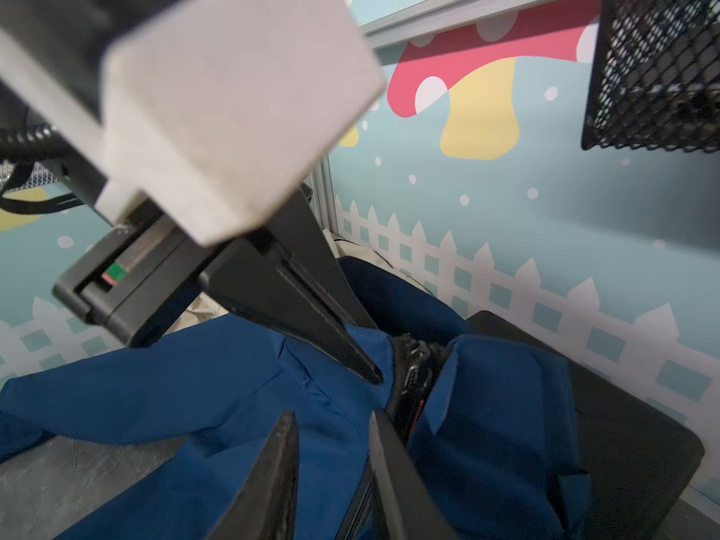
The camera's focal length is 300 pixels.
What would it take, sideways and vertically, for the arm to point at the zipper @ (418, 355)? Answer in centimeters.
3.0 cm right and 1.1 cm up.
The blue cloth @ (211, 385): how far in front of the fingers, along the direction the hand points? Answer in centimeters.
About 19.9 cm, forward only.
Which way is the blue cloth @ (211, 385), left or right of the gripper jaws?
Confirmed: left.
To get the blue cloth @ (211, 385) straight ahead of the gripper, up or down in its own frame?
It's down.
